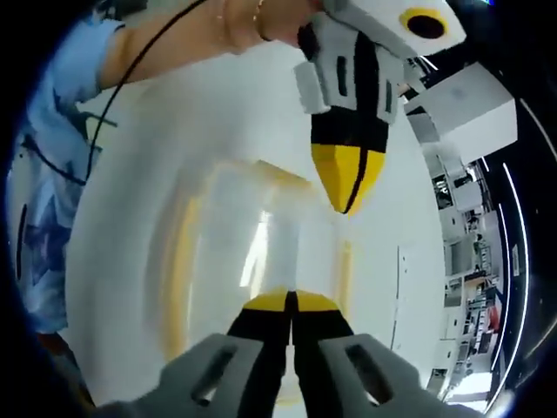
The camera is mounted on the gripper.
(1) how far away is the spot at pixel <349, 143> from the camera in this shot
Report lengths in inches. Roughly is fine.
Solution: 4in.
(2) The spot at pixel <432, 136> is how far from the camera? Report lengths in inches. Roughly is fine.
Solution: 44in from the camera.
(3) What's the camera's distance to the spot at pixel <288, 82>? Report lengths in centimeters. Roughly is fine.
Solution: The spot at pixel <288, 82> sits about 33cm away.
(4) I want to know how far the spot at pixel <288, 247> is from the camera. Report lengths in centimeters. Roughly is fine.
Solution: Close to 22cm.
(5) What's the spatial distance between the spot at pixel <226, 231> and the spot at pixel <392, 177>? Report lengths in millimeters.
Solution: roughly 472mm
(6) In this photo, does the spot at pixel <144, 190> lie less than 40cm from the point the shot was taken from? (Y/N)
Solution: Y
